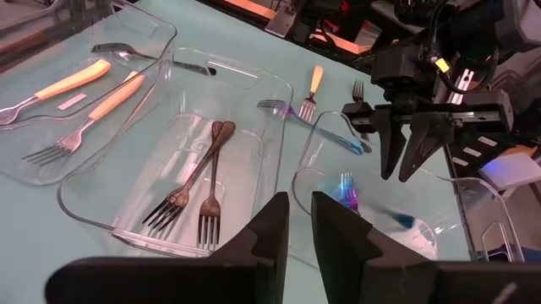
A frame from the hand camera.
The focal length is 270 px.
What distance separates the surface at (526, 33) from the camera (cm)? Looks like 25.9 cm.
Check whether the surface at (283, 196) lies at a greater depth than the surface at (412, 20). no
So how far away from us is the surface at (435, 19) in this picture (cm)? Estimated at 30.2 cm.
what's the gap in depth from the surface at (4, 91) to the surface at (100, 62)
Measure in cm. 6.5 cm, approximately.
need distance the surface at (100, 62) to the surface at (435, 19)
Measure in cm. About 47.2 cm, straight-line.
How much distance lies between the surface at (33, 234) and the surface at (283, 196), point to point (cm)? Just about 30.6 cm.
